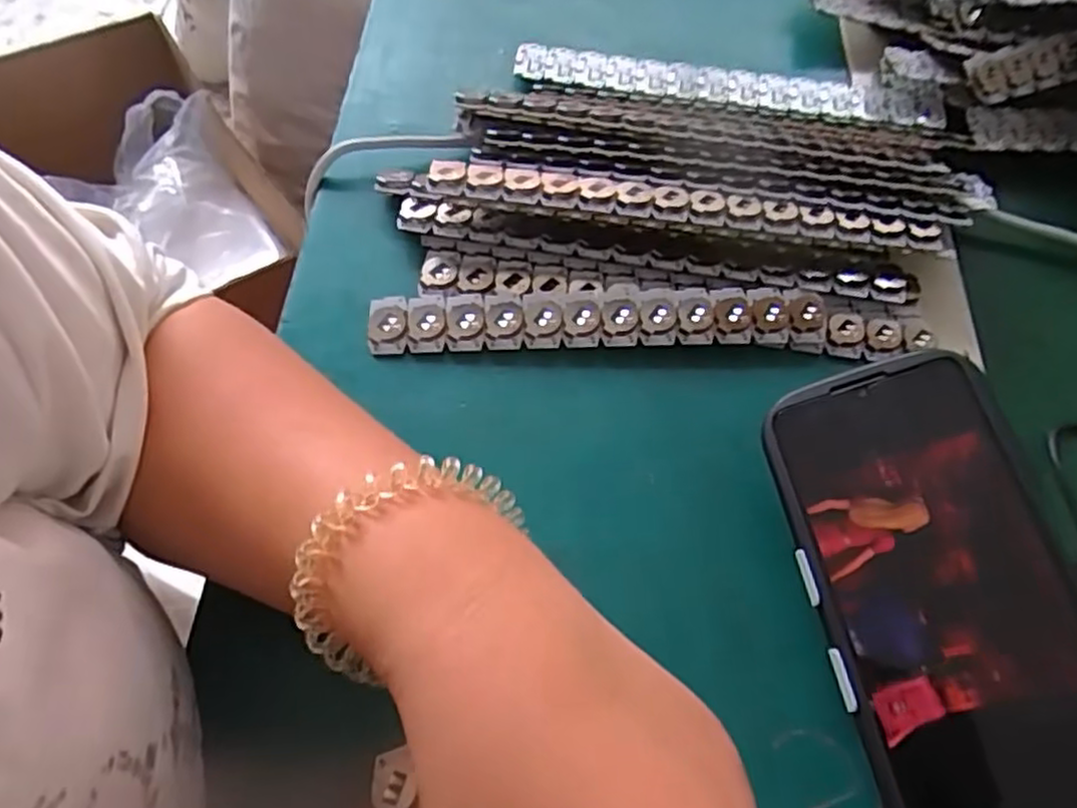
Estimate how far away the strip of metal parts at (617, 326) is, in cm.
35.0
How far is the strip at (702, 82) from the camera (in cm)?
43.8
